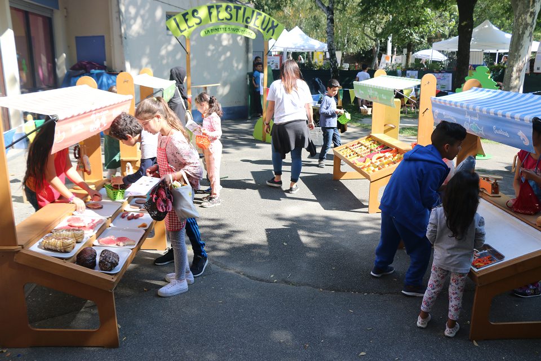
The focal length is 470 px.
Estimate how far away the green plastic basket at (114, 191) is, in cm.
523.4
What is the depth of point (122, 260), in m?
4.070
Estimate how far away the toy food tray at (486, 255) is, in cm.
406.6
